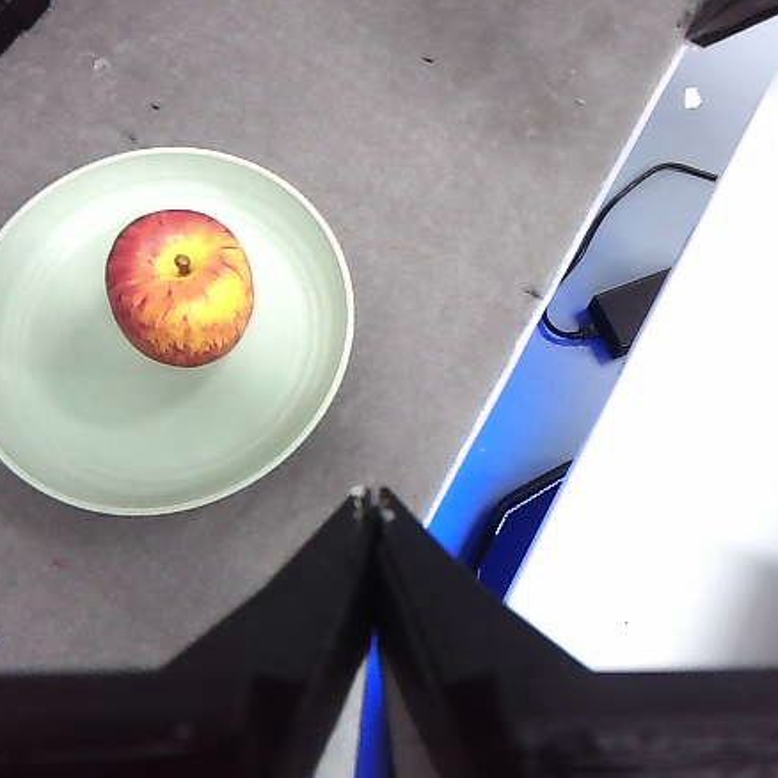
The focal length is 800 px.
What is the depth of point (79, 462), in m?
0.401
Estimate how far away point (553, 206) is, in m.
0.461
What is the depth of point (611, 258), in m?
1.330
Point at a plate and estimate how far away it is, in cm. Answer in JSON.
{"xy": [112, 430], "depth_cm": 41.4}
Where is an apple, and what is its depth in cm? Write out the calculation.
Position in the image: (178, 276)
Opposite edges: (179, 210), (179, 365)
Size in pixels = 365 − 210 = 155 px
Real size ≈ 7.4 cm
Depth = focal length × real size / size in pixels = 800 × 7.4 / 155 = 38.2 cm
